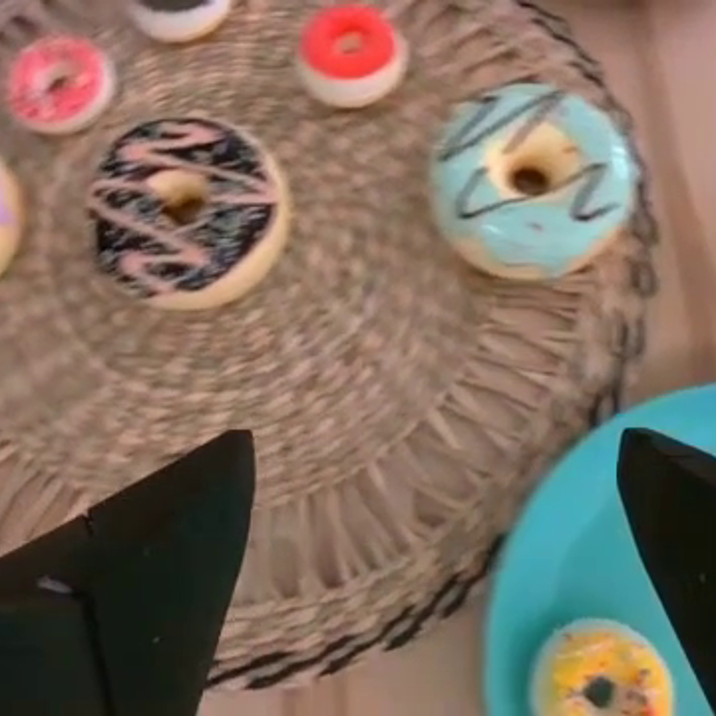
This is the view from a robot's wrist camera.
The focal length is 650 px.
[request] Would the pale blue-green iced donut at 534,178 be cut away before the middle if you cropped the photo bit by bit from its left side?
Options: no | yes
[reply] no
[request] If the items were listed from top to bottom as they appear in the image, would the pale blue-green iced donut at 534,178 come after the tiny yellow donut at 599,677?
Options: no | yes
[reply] no
